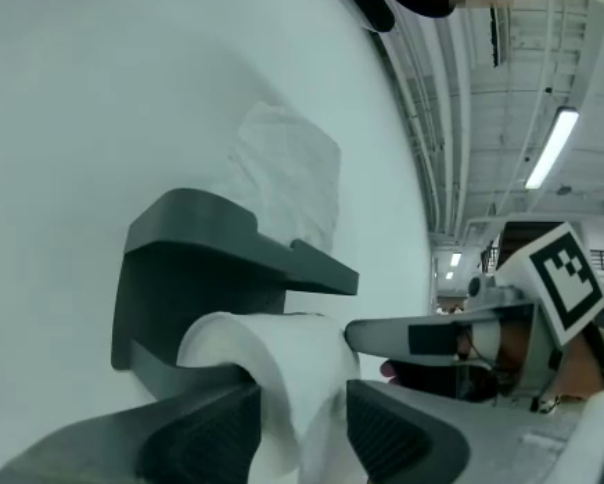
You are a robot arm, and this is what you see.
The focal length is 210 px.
* **nearer item, the spot at pixel x=298, y=168 vs the spot at pixel x=467, y=218:** spot at pixel x=298, y=168
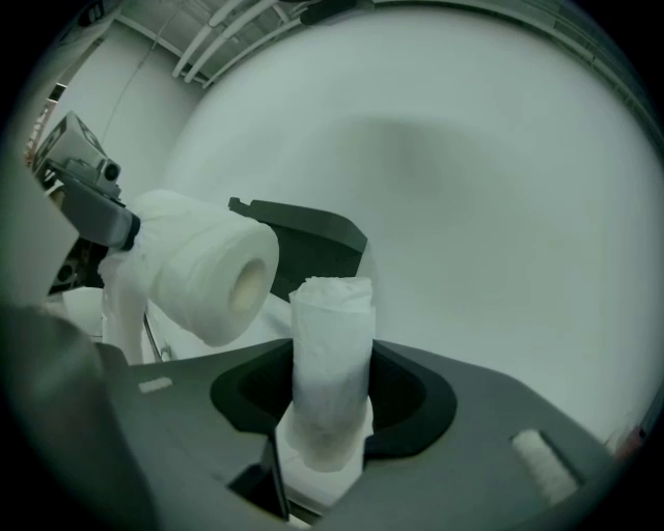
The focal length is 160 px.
* **nearer item, the spot at pixel x=300, y=127 vs the spot at pixel x=245, y=208:** spot at pixel x=245, y=208
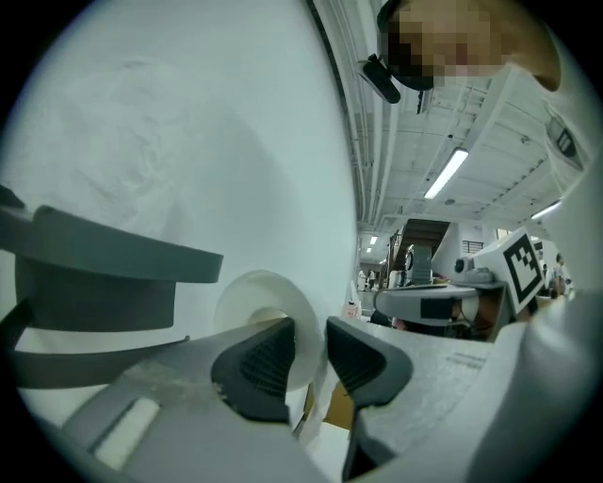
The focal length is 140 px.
* **nearer item, the spot at pixel x=339, y=255 vs the spot at pixel x=197, y=321:** spot at pixel x=197, y=321
